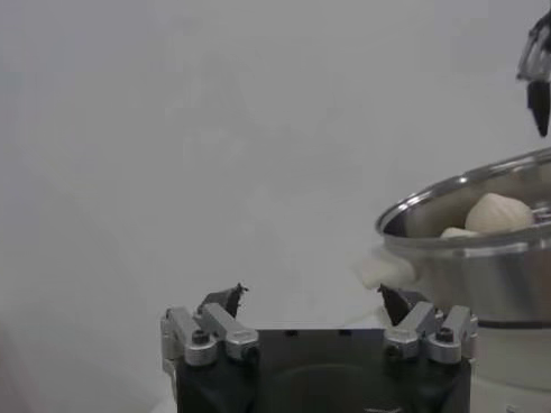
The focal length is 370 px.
[INFO] point (x=254, y=112) depth from viewpoint (inches): 24.9
[INFO] point (x=345, y=158) distance to camera (inches): 26.0
[INFO] sensor-to-point (x=231, y=282) distance (inches): 26.0
[INFO] point (x=325, y=33) farther than point (x=507, y=381) by (inches): 13.7
[INFO] distance from camera to point (x=217, y=99) (inches): 24.6
[INFO] line length point (x=231, y=282) to point (x=345, y=158) (inches): 11.8
[INFO] point (x=320, y=395) / point (x=325, y=33) distance (inches): 24.6
[INFO] lens-to-point (x=320, y=395) distance (inches): 5.0
